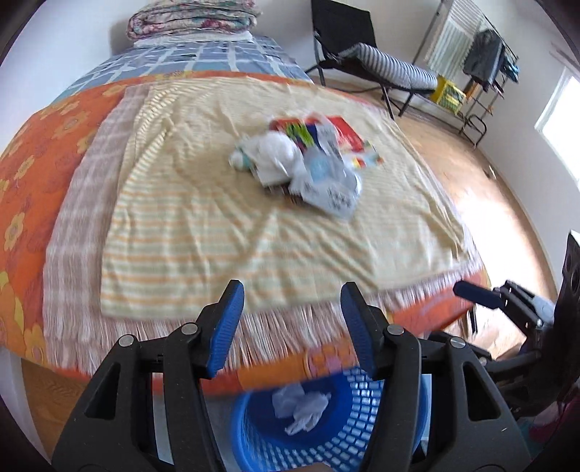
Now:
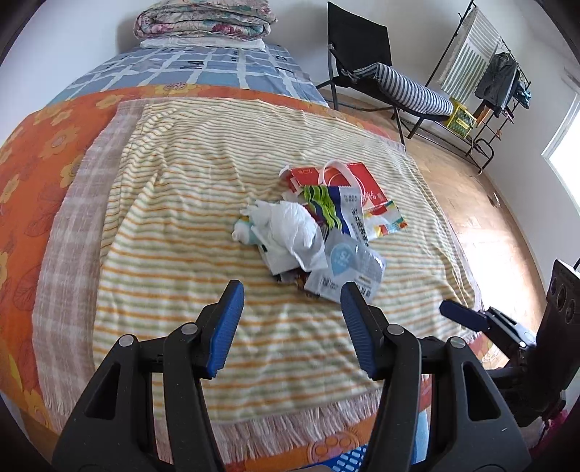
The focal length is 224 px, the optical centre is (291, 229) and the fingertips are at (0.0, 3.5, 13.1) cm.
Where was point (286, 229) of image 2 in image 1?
[270, 145]
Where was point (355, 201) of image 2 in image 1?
[330, 134]
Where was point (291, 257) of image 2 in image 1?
[276, 168]
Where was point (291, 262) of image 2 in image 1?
[277, 173]
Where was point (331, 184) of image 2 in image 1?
[309, 124]
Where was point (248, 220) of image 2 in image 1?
[242, 150]
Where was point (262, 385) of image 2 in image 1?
[254, 277]
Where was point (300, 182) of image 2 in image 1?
[284, 126]
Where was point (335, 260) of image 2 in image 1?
[313, 170]
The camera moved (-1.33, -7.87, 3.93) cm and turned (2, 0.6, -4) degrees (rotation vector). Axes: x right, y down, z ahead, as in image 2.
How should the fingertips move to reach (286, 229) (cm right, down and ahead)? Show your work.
Same point in image 1: (270, 145)
Lens distortion: small
Corrected for the turn = (270, 145) rotated by (-2, -0.6, 4) degrees = (273, 152)
Shift in y = 152 − 229 = -77 px
Pixels from centre = 152 − 229 = -77 px
Depth = (focal length × move down − pixels from centre × move ahead) ÷ shift = (224 × (-7.87) − (-77) × 3.93) ÷ (-77) = (-1762.88 − (-302.61)) ÷ (-77) = -1460.27 ÷ (-77) = 19.0 cm
Right of the camera = (x − centre x) × depth ÷ focal length = (286 − 291) × 19.0 ÷ 224 = -0.4 cm
Down from the camera = (y − centre y) × depth ÷ focal length = (229 − 229) × 19.0 ÷ 224 = 0.0 cm
From the fingertips = (right, down, depth) − fingertips = (-0.4, 0.0, 19.0) − (0.0, 3.5, 13.1) = (-0.4, -3.5, 5.9) cm
Between the fingers? no
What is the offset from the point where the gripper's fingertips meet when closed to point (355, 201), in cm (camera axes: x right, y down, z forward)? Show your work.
Same point in image 1: (330, 134)
Lens distortion: too large to triangulate
Depth ≈ 23.3 cm
Right of the camera ≈ 6.9 cm
Down from the camera ≈ -3.0 cm
From the fingertips = (right, down, depth) − fingertips = (6.9, -3.0, 23.3) − (0.0, 3.5, 13.1) = (6.9, -6.5, 10.2) cm
Between the fingers? no
